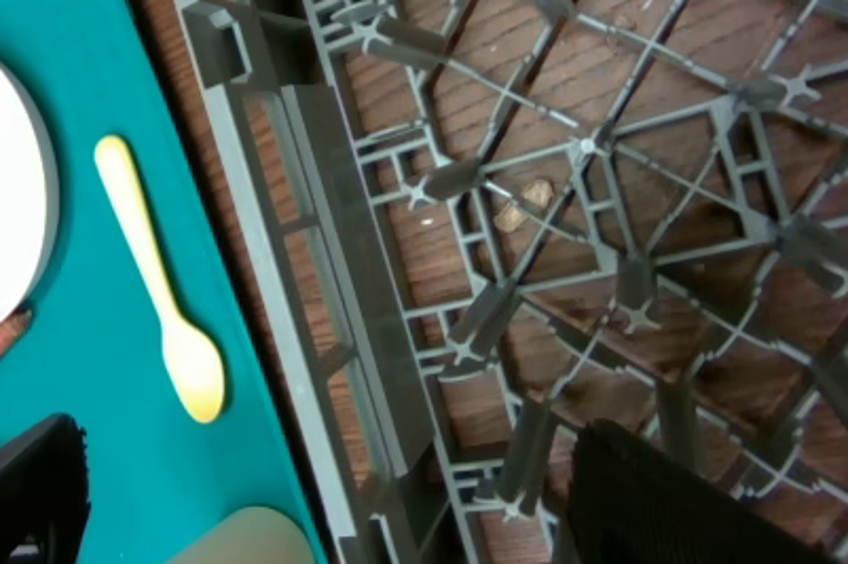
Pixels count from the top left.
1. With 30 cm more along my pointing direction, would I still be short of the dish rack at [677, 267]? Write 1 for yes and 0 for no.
0
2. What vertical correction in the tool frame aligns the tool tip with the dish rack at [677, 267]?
down: 5.9 cm
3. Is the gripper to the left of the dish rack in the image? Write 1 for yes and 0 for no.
1
